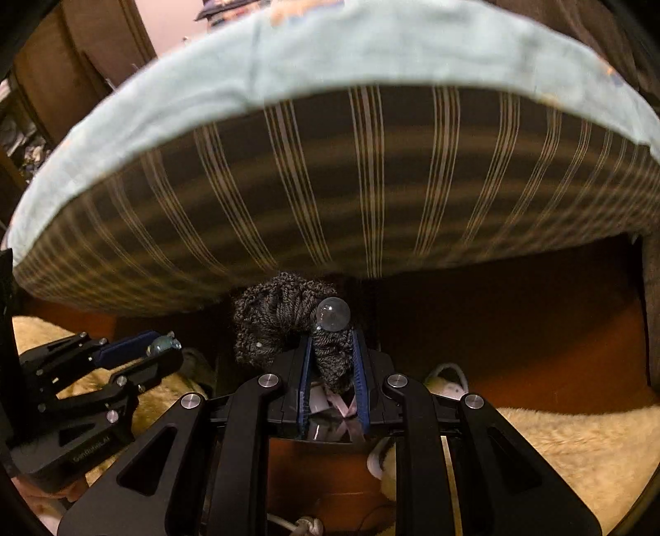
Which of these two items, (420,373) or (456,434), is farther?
(420,373)

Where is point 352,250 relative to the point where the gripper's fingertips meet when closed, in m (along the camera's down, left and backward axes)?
(-0.052, -0.017, -0.062)

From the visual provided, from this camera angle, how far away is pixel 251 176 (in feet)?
0.415

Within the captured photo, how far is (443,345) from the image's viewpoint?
0.431 metres

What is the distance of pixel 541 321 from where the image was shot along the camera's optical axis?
1.349ft

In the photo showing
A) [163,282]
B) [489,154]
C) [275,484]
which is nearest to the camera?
[489,154]

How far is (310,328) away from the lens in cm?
11.4

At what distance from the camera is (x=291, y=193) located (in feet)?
0.451

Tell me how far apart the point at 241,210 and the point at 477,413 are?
15.2 centimetres

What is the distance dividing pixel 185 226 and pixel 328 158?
0.336 ft

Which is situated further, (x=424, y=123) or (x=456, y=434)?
(x=424, y=123)

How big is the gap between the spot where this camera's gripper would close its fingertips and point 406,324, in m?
0.364

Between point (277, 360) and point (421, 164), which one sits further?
point (421, 164)

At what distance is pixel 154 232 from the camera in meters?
0.149

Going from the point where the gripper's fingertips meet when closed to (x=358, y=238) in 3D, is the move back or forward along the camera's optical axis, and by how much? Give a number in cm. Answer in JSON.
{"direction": "forward", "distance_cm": 4.8}

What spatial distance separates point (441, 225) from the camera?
0.558 ft

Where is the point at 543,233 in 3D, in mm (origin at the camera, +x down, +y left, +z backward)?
(-39, -215, -186)

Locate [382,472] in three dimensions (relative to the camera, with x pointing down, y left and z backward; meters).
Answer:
(0.360, -0.095, -0.345)

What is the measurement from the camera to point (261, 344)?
117 mm

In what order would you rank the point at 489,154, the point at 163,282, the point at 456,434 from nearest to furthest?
the point at 456,434, the point at 489,154, the point at 163,282

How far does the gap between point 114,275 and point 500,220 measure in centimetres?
35.7

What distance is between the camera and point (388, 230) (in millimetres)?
173

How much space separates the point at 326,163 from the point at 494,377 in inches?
19.31

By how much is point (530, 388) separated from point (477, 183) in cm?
48.7

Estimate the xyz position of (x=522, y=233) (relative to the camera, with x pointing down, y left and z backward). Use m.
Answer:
(-0.035, -0.180, -0.186)

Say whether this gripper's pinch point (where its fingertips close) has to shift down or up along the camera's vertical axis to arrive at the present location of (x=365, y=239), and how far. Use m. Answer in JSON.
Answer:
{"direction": "up", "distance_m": 0.059}

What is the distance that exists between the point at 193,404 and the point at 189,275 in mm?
166
